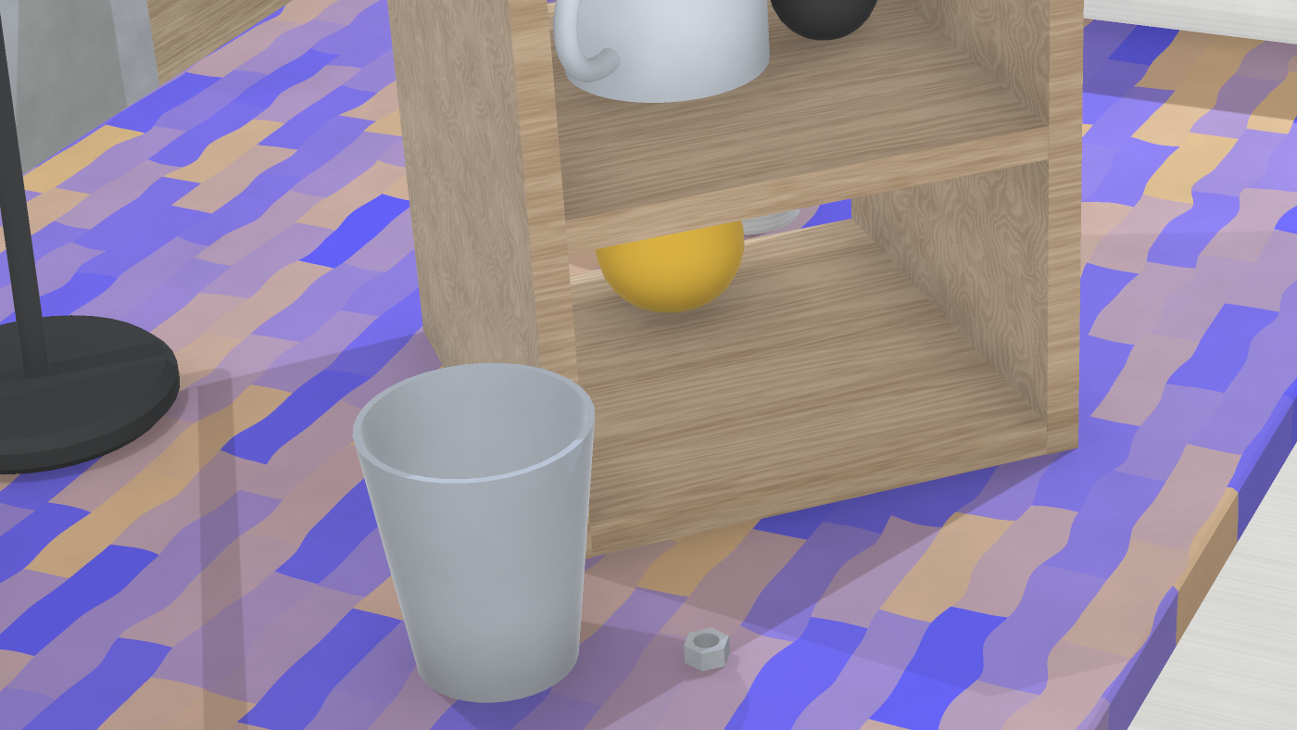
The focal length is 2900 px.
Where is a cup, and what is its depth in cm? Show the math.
Pixel: (484, 535)
Edges: (473, 364), (473, 701)
Apparent span = 701 − 364 = 337 px
Physical span ≈ 13.1 cm
Depth = focal length × physical span ÷ apparent span = 2900 × 13.1 ÷ 337 = 112.7 cm
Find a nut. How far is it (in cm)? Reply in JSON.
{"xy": [707, 649], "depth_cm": 112.3}
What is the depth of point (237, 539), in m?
1.23
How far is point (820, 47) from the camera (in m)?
1.27
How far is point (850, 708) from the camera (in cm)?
109.8
